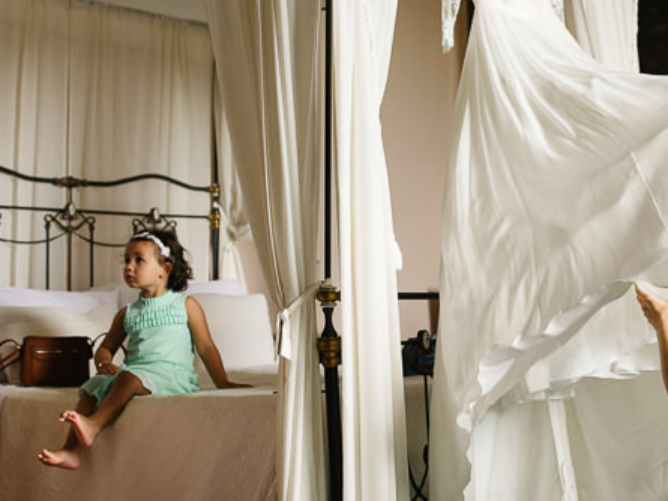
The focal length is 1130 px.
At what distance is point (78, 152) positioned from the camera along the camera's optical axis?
219 inches

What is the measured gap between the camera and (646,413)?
3.40 metres

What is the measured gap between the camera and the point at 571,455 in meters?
3.44

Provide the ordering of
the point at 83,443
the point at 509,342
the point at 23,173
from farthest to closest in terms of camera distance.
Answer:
the point at 23,173 > the point at 83,443 > the point at 509,342

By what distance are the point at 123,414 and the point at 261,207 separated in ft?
2.87

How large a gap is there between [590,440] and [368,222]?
3.27ft

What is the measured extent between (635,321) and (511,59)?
2.84 feet

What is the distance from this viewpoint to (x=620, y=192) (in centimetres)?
299

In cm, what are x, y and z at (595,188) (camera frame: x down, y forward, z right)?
(-17, 306, 72)

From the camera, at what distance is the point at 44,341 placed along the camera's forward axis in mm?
4314

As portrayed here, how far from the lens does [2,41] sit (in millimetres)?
5229

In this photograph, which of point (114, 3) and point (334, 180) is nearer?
point (334, 180)

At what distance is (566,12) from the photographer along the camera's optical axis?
4348 millimetres

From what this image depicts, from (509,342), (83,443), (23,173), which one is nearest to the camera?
(509,342)

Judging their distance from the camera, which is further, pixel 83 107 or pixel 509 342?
pixel 83 107

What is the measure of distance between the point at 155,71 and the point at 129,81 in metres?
0.16

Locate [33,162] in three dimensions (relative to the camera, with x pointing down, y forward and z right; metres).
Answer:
(-0.42, 5.40, -1.41)

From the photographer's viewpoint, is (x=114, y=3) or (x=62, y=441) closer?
(x=62, y=441)

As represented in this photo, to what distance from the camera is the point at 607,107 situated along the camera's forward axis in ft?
10.4

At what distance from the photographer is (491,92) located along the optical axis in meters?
3.37

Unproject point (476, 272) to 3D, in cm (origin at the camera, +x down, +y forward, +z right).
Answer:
(6, 324, 41)

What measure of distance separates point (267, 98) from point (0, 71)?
246cm

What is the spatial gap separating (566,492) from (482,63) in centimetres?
132
